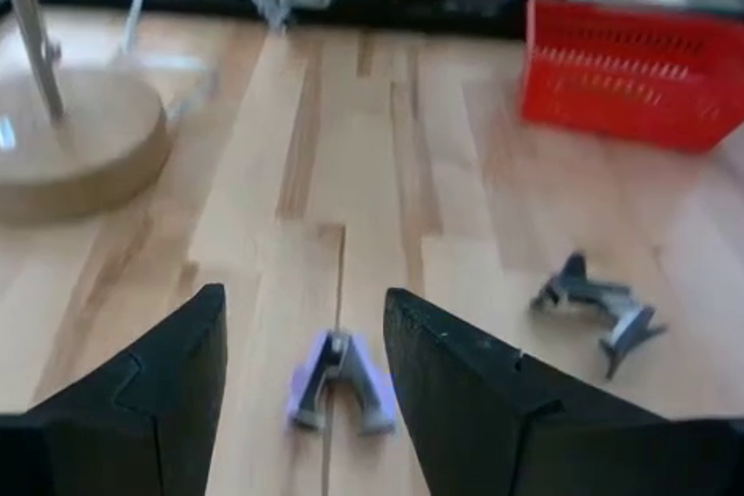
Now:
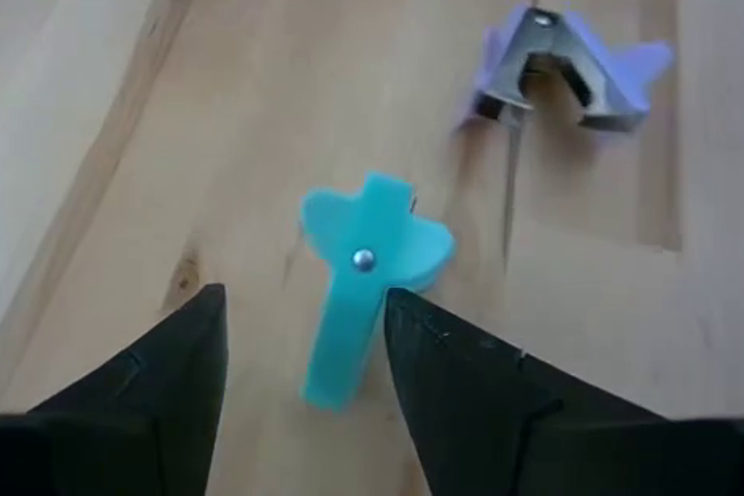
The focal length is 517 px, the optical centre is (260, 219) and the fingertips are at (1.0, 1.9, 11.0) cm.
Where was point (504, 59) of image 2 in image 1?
[309, 384]
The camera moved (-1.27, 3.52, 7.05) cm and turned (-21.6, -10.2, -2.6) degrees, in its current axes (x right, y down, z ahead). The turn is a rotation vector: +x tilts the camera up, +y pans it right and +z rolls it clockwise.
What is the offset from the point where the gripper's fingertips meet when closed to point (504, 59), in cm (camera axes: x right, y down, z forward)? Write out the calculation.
In image 1: (309, 384)
Lens distortion: small
With the camera's turn undone = (309, 384) rotated by (21.6, 10.2, 2.6) degrees = (398, 189)
Shift in y = 189 - 59 = 130 px
Pixels from centre = 189 - 219 = -30 px
Depth = (focal length * move down - pixels from centre * move ahead) / shift = (517 * 3.52 - (-30) * 7.05) / 130 = (1819.84 - (-211.5)) / 130 = 2031.34 / 130 = 15.6 cm
Right of the camera ~ 7.5 cm
Down from the camera ~ -4.9 cm
Offset = (right, down, depth) - fingertips = (7.5, -4.9, 15.6) - (1.0, 1.9, 11.0) = (6.5, -6.8, 4.6) cm
Between the fingers? no
